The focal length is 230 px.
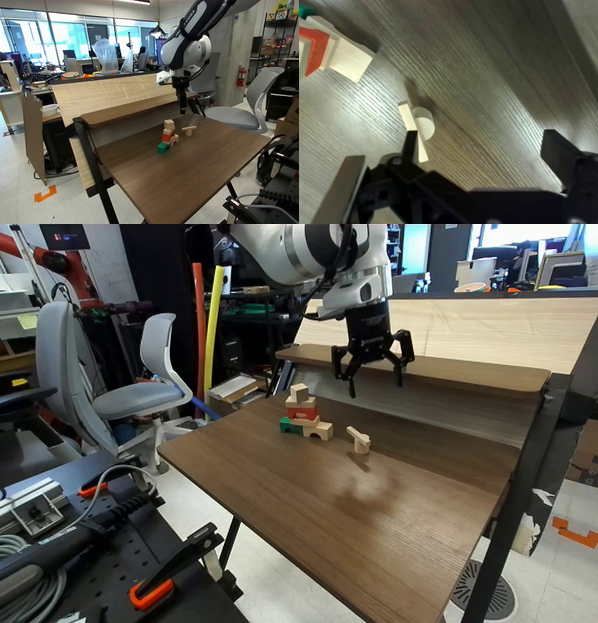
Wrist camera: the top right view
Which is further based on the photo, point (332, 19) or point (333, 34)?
point (332, 19)

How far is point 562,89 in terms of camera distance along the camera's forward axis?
0.941 feet

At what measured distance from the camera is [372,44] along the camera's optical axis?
0.230 meters

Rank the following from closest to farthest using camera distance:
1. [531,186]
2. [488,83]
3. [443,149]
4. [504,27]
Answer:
[504,27] → [488,83] → [443,149] → [531,186]

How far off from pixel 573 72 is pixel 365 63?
9.39 inches

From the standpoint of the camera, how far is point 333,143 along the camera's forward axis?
266mm

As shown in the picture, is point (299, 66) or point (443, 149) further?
point (443, 149)

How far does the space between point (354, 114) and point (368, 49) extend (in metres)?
0.082

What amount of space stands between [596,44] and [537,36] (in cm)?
7.5

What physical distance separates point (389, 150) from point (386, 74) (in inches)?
3.74

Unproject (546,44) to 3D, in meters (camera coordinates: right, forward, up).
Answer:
(0.109, 0.260, 0.075)

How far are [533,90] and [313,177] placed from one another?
29.0 cm

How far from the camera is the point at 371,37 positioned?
22.7 centimetres

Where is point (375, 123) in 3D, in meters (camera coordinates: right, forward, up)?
(-0.086, 0.264, -0.014)

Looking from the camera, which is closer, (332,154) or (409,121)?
(409,121)

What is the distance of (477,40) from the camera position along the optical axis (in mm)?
246

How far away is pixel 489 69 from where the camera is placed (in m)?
0.261

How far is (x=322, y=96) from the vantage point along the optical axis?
0.794 ft

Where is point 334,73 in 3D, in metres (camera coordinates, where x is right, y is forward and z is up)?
(-0.119, 0.235, 0.040)

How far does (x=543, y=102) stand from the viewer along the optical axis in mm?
290

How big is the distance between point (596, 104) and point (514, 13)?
16.7 centimetres

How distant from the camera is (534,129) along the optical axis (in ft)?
0.999

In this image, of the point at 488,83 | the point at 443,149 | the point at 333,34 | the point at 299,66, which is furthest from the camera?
the point at 443,149
